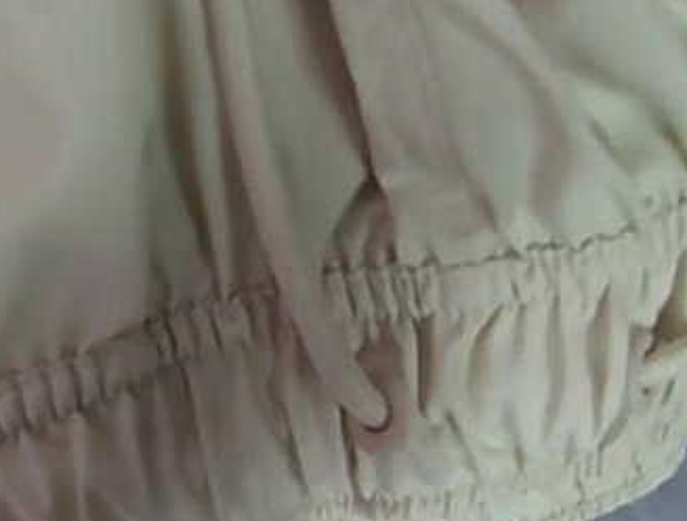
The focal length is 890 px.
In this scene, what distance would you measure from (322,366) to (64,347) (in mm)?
37

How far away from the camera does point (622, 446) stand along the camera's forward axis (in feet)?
0.456

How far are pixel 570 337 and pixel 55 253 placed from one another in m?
0.075

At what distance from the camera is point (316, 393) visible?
12.8 centimetres

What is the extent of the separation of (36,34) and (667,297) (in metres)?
0.100

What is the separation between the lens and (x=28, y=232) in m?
0.114

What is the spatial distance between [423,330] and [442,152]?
0.084ft

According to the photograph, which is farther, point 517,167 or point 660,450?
point 660,450

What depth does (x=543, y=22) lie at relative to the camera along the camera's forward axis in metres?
0.117

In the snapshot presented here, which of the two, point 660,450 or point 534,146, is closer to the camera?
point 534,146

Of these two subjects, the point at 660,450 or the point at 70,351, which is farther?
the point at 660,450

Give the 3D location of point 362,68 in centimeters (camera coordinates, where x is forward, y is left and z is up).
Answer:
(11.5, -0.3, 2.5)

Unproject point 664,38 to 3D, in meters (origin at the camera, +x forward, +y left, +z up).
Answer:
(0.119, -0.048, 0.030)

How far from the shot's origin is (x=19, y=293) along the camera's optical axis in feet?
0.382

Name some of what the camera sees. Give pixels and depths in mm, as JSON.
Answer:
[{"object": "elastic waistband", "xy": [61, 396], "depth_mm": 122}]

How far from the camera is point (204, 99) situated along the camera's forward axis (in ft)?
0.394

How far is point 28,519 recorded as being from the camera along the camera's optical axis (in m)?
0.122

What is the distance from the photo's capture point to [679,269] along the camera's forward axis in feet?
0.427
